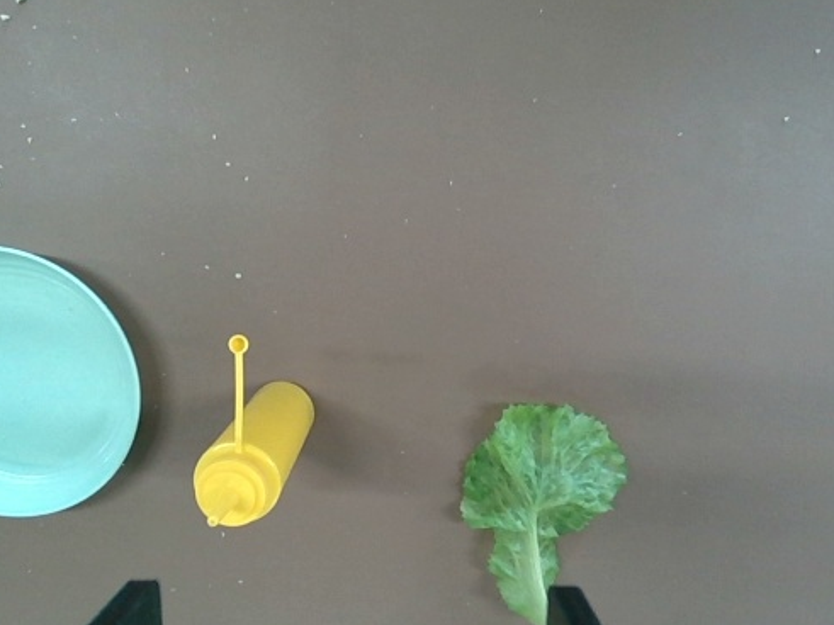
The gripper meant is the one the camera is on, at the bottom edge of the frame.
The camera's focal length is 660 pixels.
1. How far must the fingertips go to be at the mint-green plate seen at (x=0, y=374)? Answer in a sentence.
The mint-green plate seen at (x=0, y=374) sits 43.3 cm from the gripper's fingertips.
2. From the fingertips, how far forward (along the gripper axis) is the lettuce leaf seen at (x=544, y=476)? Answer in a sentence.
The along-axis distance from the fingertips to the lettuce leaf seen at (x=544, y=476) works out to 31.1 cm.
3. Sideways move to line up with the yellow bottle seen at (x=242, y=472), please. Answer in a sentence.
The left/right gap between the gripper fingers and the yellow bottle seen at (x=242, y=472) measures 7.2 cm left.
4. how much left or right till im lined up with the lettuce leaf seen at (x=544, y=476)
Answer in a sentence.
The left-right offset of the lettuce leaf seen at (x=544, y=476) with respect to the end effector is 11.7 cm right.
5. Give the along-axis distance from the fingertip plane to the yellow bottle seen at (x=242, y=472). Answer in a sentence.
Along the tool axis, the yellow bottle seen at (x=242, y=472) sits beyond the tool tip by 17.9 cm.
